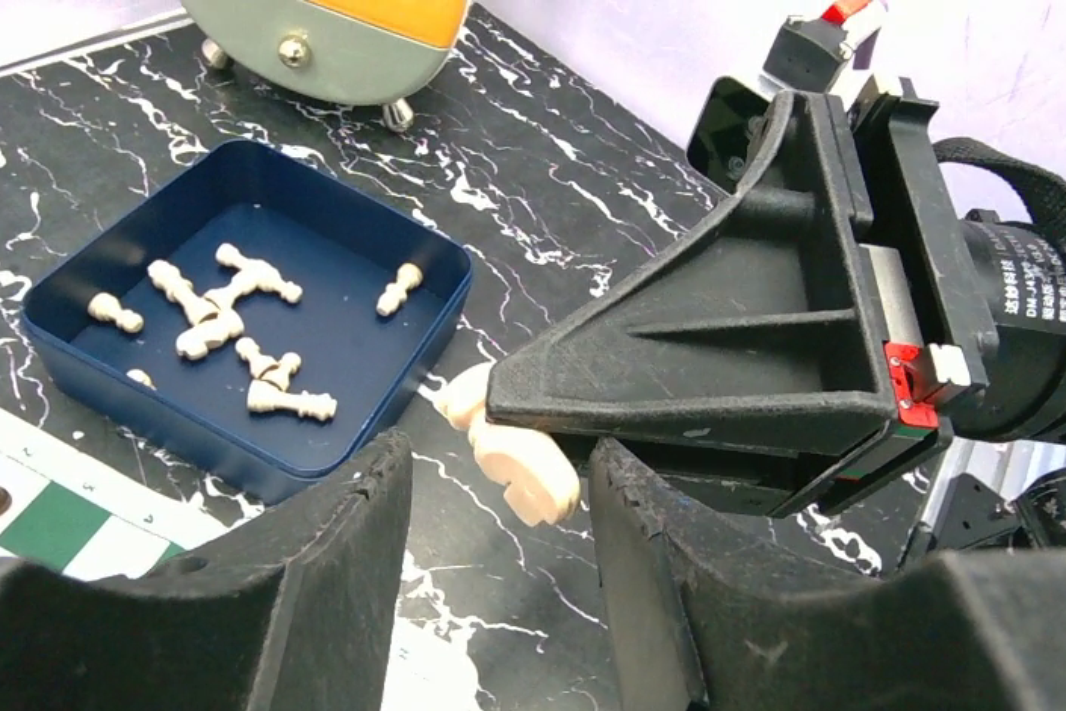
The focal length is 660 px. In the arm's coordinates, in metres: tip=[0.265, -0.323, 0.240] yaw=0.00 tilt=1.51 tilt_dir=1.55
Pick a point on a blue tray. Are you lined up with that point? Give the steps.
Blue tray: pixel (76, 273)
Where the gripper would land if lowered vertically: (497, 447)
Error right in the image ~ -0.189 m
Error up in the image ~ 0.173 m
Image right, in the arm's axes = (cos(yaw), sin(yaw)) = (cos(0.00), sin(0.00)) = (1.000, 0.000)
Image up, in the arm's axes = (-sin(yaw), cos(yaw)) = (0.000, 1.000)
Move = error right * image right + error up * image up = -0.189 * (1.000, 0.000) + 0.173 * (0.000, 1.000) = (-0.189, 0.173) m
Goal = tip + move = (0.265, -0.323) + (-0.189, 0.173) = (0.076, -0.150) m
Length of the move = sqrt((-0.189)**2 + 0.173**2) = 0.256 m
Lined up (within 0.02 m)? 0.256 >= 0.02, so no
